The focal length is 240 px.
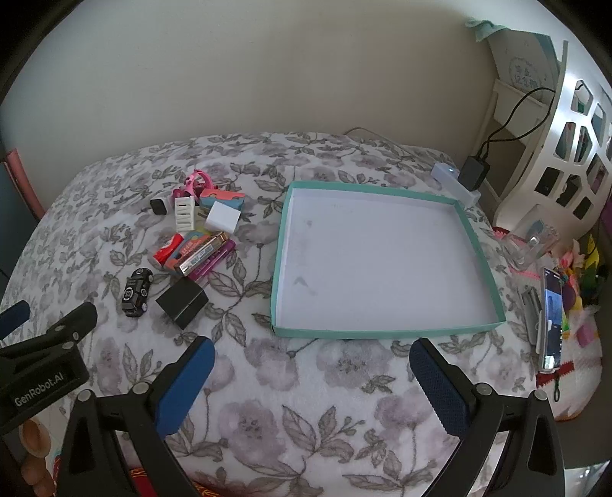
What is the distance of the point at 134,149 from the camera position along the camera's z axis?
0.55 metres

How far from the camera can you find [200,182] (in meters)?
0.40

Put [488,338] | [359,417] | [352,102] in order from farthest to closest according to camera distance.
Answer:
[352,102] > [488,338] > [359,417]

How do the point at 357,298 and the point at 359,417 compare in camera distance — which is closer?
the point at 359,417

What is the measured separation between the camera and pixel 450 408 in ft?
0.21

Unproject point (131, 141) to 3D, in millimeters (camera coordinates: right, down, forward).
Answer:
(-591, -425, 523)

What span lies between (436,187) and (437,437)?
437mm

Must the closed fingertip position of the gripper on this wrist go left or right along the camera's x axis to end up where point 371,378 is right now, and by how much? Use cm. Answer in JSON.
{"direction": "right", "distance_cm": 6.3}

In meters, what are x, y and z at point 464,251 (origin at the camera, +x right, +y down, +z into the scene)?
(0.248, -0.028, 0.318)

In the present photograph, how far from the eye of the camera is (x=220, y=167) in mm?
423

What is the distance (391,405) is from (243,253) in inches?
10.11

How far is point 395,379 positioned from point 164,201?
422 mm

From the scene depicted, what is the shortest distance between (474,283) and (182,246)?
42.0 centimetres

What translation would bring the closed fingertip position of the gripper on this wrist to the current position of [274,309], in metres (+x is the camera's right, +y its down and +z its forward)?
(-0.036, 0.003, 0.103)

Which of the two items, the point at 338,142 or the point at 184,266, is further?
the point at 338,142

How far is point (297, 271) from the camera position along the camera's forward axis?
288 millimetres

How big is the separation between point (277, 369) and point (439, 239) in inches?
11.72

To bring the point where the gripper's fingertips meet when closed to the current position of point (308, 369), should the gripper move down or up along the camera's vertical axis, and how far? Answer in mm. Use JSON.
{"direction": "down", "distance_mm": 65}

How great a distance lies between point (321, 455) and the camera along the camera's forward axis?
174mm

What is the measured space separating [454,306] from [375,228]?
158mm

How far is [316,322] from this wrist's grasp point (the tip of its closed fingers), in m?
0.13

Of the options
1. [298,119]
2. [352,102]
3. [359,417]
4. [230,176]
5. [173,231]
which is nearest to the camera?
[359,417]

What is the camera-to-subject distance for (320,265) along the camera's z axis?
0.29m

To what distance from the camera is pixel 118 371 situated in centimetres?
20.0

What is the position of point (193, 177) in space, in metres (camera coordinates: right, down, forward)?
(-0.179, -0.142, 0.312)

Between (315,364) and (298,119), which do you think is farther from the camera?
(298,119)

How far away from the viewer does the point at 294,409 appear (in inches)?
7.92
